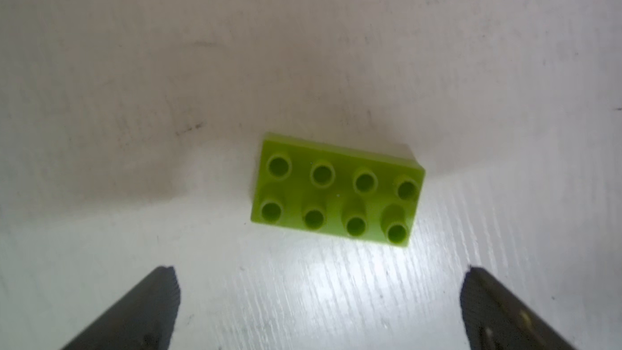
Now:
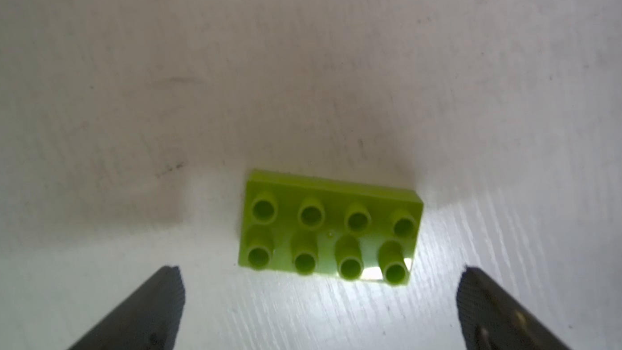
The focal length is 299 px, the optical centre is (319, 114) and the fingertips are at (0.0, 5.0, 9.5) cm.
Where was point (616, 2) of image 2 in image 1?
out of view
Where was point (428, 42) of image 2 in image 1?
[435, 23]
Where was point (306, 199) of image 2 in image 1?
[318, 159]
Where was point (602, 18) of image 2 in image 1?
[591, 11]
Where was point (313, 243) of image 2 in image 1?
[322, 202]
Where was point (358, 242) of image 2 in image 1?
[364, 203]
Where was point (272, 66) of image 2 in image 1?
[292, 35]
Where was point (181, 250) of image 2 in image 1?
[195, 208]
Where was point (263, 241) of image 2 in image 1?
[277, 197]
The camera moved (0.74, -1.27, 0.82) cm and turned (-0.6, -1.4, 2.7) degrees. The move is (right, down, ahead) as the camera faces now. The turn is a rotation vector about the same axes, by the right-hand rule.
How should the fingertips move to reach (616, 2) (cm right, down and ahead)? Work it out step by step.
In image 1: out of view, so can't triangulate
Estimated depth ≈ 10.4 cm
Right of the camera ≈ 10.4 cm
Down from the camera ≈ -3.7 cm
From the fingertips = (right, down, depth) − fingertips = (10.4, -3.7, 10.4) − (0.0, 5.0, 9.5) = (10.4, -8.7, 0.9) cm
Between the fingers? no
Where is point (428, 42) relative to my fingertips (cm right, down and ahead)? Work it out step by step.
In image 1: (435, 23)
Lens distortion: small
Corrected for the turn = (435, 23) rotated by (0.6, 1.4, -2.7) degrees = (439, 13)
Disparity in y = 13 − 42 = -29 px
Pixels from centre = 13 − 114 = -101 px
Depth = (focal length × move down − pixels from centre × move ahead) / disparity = (299 × (-1.27) − (-101) × 0.82) / (-29) = (-379.73 − (-82.82)) / (-29) = -296.91 / (-29) = 10.2 cm
Right of the camera ≈ 3.7 cm
Down from the camera ≈ -2.3 cm
From the fingertips = (right, down, depth) − fingertips = (3.7, -2.3, 10.2) − (0.0, 5.0, 9.5) = (3.7, -7.3, 0.7) cm
Between the fingers? no
